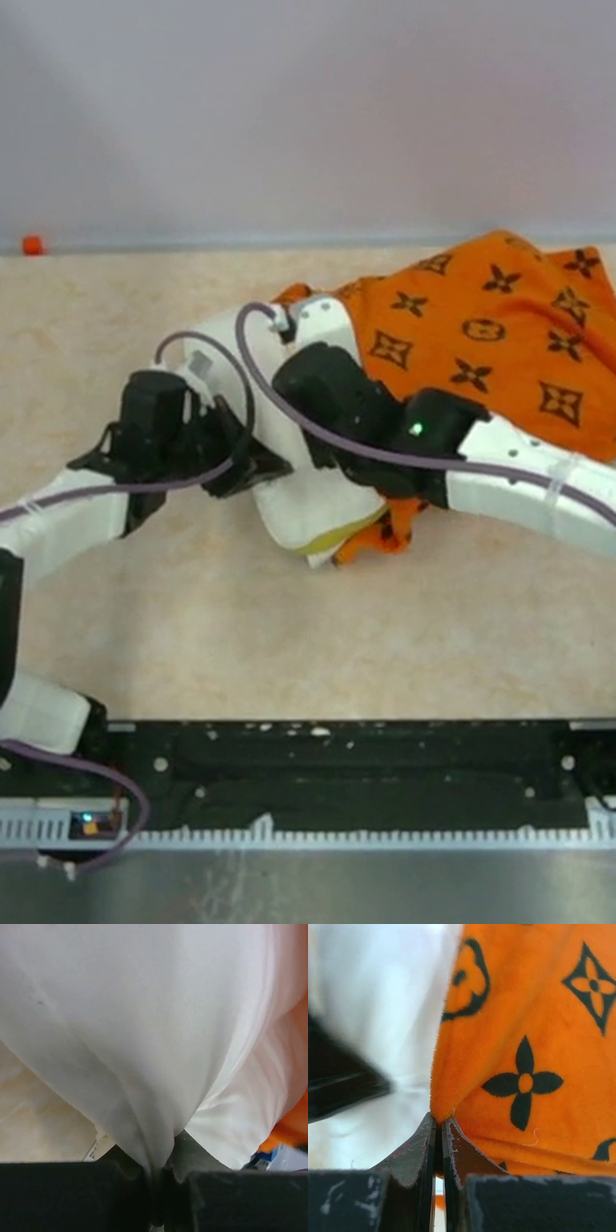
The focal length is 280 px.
### Tell me the distance from the camera to the orange pillowcase @ column 591, row 1052. Reply in plain English.
Looks like 23.6 cm.

### Which side would I find the orange pillowcase @ column 591, row 1052 on relative to my fingers, left or right? Reply in plain English.
The answer is right.

